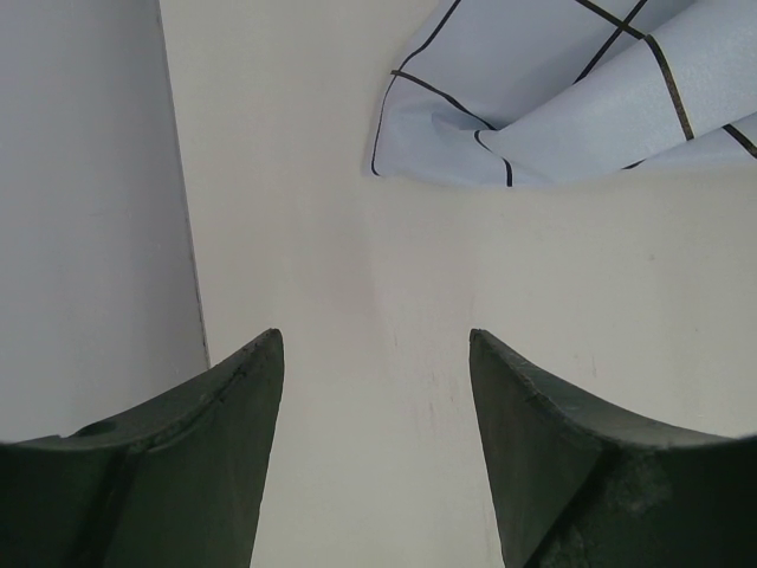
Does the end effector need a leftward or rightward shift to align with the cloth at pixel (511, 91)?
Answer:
right
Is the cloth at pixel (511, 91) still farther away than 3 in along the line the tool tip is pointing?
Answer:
yes
